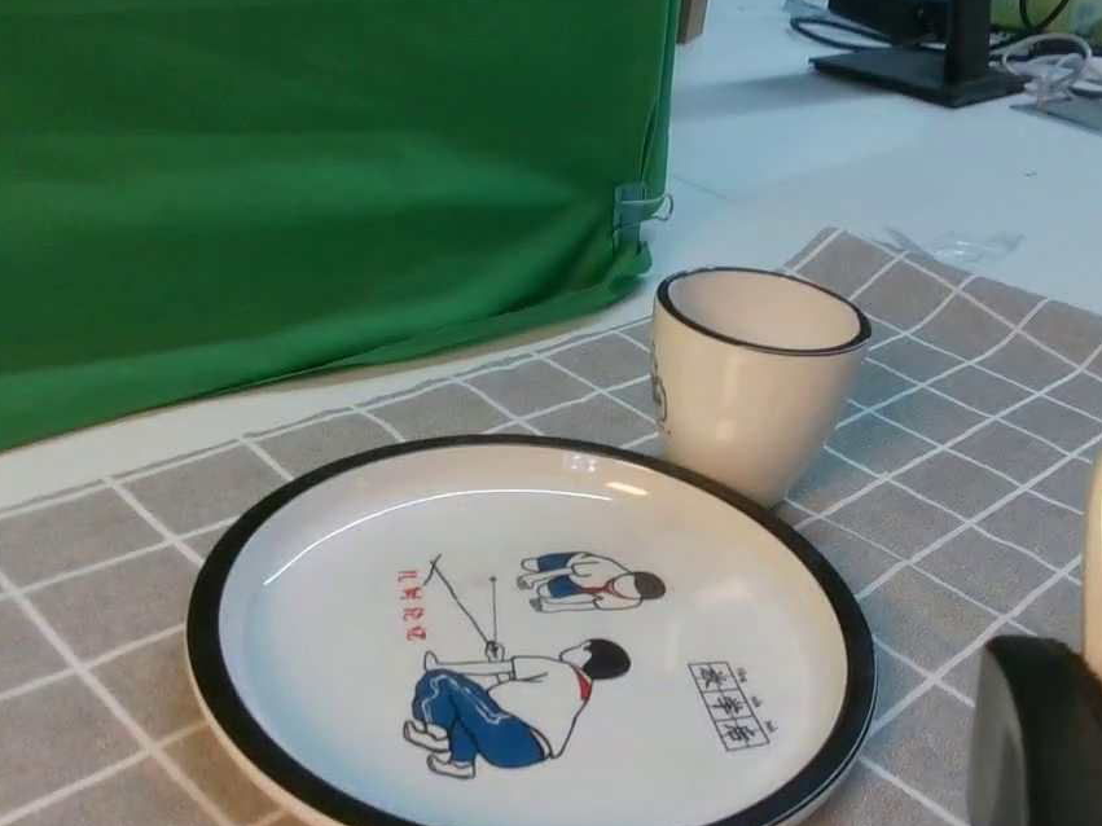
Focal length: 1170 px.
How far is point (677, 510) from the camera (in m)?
0.402
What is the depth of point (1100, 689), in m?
0.105
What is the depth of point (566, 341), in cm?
53.9
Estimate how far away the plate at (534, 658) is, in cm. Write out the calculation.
Actual span ≈ 18.3 cm
Edge pixels: (188, 658), (873, 658)
Span in the image = 873 − 188 = 685 px
Distance = focal length × actual span ÷ span in the image = 1170 × 18.3 ÷ 685 = 31.3 cm
